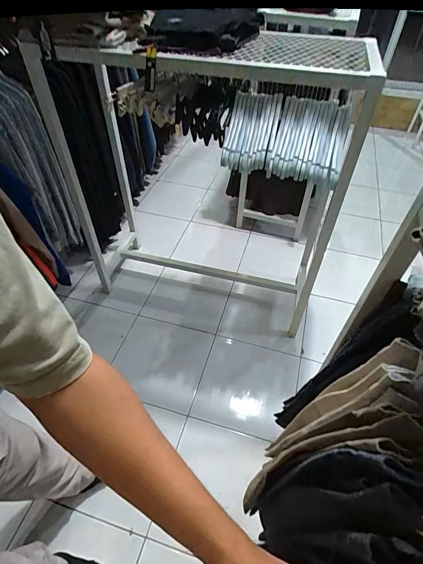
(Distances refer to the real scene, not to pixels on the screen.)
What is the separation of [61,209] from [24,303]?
136.9 centimetres

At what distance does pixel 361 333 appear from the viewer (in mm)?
611

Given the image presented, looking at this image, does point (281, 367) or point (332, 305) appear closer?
point (281, 367)

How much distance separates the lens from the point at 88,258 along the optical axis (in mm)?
1683

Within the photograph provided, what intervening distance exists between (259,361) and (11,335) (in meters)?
1.354

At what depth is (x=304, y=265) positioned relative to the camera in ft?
5.968

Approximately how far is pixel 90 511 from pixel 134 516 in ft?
0.489

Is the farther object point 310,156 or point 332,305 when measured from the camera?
point 332,305

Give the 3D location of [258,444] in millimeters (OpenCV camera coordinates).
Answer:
(174, 603, 1242)

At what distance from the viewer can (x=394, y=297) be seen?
1.872 feet

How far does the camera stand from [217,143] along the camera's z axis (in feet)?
3.392

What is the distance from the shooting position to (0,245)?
0.269 m

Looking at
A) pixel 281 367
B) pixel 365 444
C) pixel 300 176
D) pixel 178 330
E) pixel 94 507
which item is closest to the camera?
pixel 365 444

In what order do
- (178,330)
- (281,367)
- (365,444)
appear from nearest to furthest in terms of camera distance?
(365,444) → (281,367) → (178,330)

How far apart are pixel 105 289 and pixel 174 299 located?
1.178 feet

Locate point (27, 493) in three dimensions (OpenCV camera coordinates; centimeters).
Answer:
(-47.1, 54.2, 85.4)

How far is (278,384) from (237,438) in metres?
0.299

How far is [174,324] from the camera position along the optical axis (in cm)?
163.4

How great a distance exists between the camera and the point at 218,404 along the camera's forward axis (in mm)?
1397

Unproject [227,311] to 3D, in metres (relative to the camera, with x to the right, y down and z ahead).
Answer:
(0.082, 0.147, 1.663)

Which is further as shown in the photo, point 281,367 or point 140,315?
point 140,315

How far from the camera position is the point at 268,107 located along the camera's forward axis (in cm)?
98.9

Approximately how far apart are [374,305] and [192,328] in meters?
1.086
